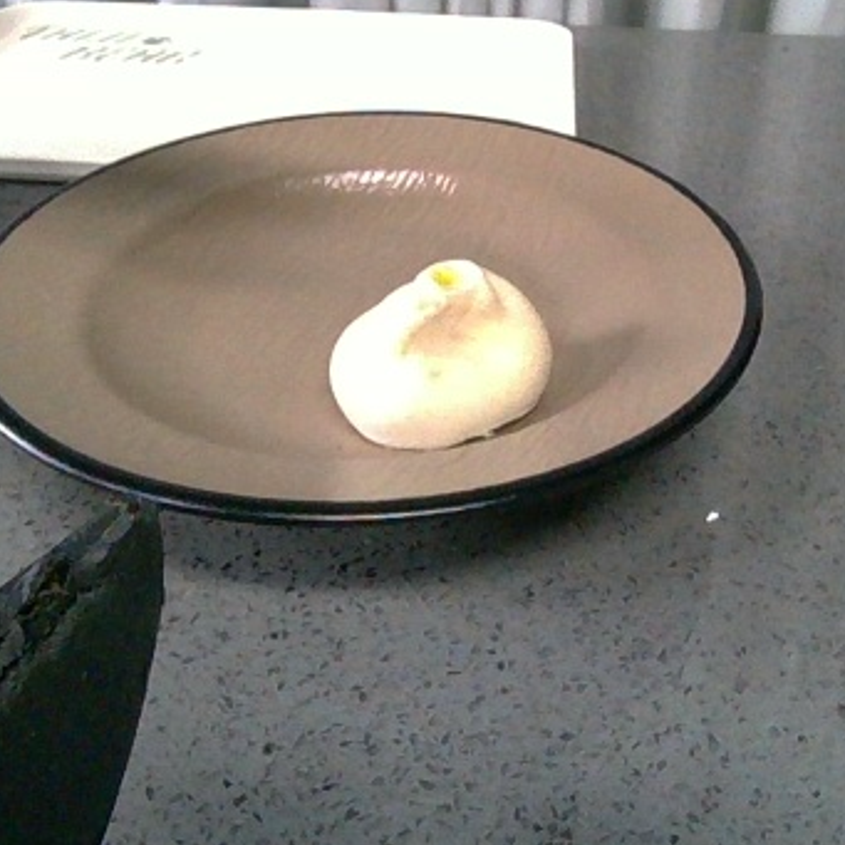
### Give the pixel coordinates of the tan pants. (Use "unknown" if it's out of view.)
unknown

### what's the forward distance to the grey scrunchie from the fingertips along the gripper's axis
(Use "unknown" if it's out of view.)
unknown

